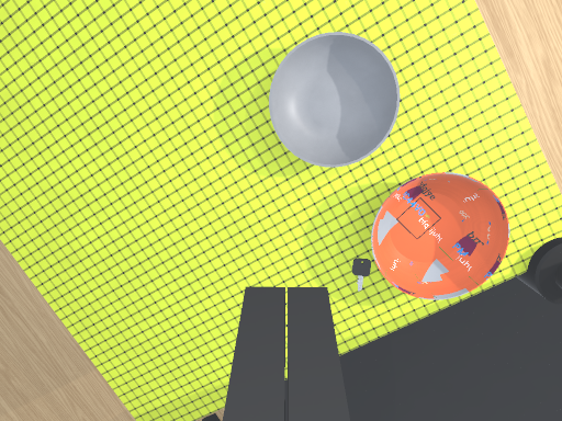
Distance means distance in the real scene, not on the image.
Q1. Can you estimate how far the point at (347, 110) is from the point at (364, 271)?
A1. 0.22 meters

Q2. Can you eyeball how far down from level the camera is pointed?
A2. 76°

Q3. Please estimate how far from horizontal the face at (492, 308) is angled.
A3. 90°

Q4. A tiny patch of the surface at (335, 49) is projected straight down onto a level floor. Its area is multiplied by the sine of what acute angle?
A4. 42°

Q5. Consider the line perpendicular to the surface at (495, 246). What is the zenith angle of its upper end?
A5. 65°

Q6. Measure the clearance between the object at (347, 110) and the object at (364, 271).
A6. 0.14 meters

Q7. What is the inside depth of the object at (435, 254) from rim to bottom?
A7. 0.05 meters

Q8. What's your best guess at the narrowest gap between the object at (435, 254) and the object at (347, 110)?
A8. 0.05 meters

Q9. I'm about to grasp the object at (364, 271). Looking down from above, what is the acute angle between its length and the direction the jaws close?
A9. 86°

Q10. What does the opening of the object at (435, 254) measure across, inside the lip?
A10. 0.16 meters

